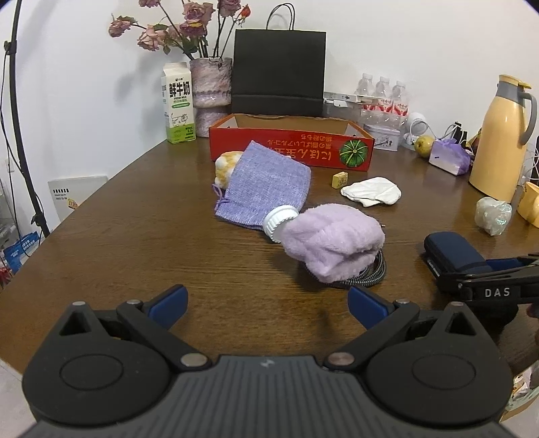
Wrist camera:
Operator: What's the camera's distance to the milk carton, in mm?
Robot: 565 millimetres
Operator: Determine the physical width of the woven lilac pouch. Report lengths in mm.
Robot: 92 millimetres
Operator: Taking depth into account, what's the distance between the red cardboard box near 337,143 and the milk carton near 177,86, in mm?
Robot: 448 millimetres
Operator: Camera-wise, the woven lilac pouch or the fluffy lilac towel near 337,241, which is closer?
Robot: the fluffy lilac towel
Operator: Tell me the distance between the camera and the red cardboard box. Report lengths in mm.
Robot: 450 millimetres
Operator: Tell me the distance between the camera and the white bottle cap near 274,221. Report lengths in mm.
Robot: 248 millimetres
